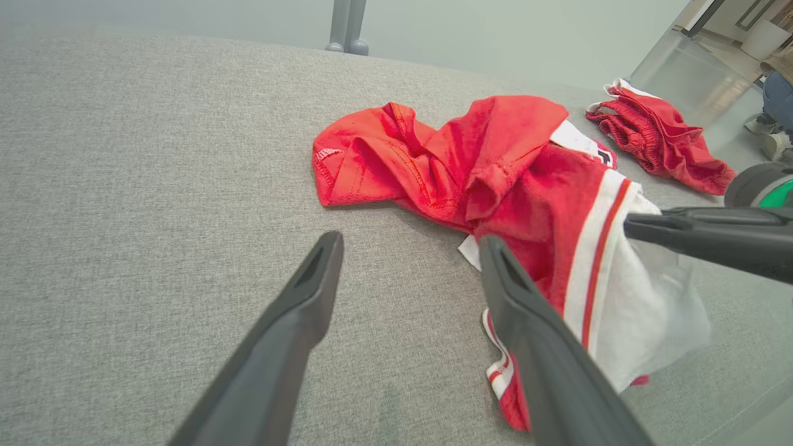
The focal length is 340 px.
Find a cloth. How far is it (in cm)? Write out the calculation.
Location: (481, 174)
Edge pixels: (369, 109), (706, 322)
Size in the image = √((706 − 369)² + (322 − 109)²) = 399 px
Real size ≈ 25.6 cm
Distance from the camera = focal length × real size ÷ size in the image = 340 × 25.6 ÷ 399 = 21.8 cm
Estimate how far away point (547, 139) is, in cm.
20.8
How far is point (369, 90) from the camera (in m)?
0.35
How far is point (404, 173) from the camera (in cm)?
23.2
